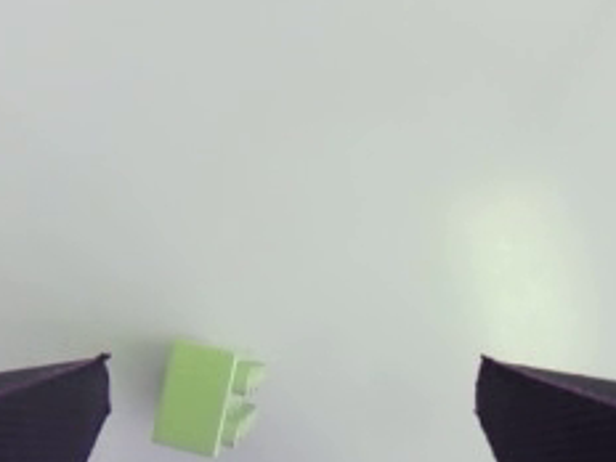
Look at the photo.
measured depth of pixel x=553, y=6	257 mm.
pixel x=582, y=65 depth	251 mm.
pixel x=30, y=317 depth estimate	231 mm.
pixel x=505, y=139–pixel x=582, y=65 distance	57 mm.
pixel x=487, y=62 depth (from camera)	251 mm.
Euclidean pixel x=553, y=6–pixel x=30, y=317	273 mm.
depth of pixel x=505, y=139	244 mm.
